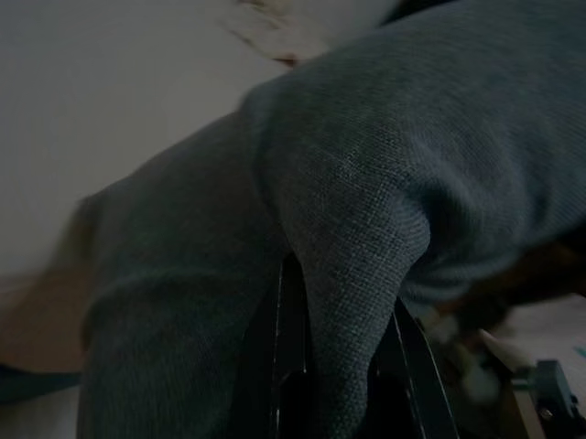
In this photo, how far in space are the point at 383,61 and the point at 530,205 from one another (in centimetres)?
5.8

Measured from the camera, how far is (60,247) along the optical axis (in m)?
0.36

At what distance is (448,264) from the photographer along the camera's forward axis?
105 millimetres

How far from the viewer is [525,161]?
101mm

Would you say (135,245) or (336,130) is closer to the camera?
(336,130)

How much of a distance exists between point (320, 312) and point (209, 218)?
69 millimetres

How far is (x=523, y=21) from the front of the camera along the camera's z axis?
114 millimetres

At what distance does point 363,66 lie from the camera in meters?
0.10

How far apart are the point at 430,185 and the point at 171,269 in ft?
0.28

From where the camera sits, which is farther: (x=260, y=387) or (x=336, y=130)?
(x=336, y=130)

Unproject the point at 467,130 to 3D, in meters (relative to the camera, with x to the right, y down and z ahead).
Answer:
(0.044, -0.022, 0.093)

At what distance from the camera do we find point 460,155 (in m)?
0.09

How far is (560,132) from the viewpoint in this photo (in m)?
0.10

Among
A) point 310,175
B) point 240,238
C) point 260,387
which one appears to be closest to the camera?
point 260,387

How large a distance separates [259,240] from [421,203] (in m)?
0.05

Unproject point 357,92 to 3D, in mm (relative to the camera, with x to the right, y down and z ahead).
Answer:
(16, -32, 94)

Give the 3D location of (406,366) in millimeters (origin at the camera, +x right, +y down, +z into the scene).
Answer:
(19, 25, 63)

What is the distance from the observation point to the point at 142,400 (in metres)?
0.10

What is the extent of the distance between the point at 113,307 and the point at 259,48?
98.3cm

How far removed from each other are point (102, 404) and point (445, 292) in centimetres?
10.7

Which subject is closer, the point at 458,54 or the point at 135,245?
the point at 458,54

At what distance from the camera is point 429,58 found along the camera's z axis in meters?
0.10

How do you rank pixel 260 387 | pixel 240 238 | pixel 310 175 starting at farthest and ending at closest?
pixel 240 238
pixel 310 175
pixel 260 387
